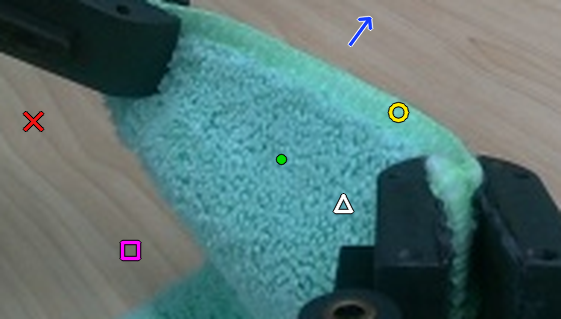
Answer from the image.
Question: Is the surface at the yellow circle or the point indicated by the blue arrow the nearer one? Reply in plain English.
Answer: It's the surface at the yellow circle.

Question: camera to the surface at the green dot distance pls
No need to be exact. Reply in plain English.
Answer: The depth is 111 mm.

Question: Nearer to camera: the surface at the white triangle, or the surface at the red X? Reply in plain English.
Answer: Looks like the surface at the white triangle.

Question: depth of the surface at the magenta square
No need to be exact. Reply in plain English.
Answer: Roughly 245 mm from the viewpoint.

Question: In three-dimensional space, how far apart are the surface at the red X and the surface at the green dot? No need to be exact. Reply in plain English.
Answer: Around 239 mm.

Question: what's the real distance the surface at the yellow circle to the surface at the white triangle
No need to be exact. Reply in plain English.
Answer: About 17 mm, straight-line.

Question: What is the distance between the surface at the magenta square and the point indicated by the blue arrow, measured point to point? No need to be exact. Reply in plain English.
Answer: It's about 166 mm.

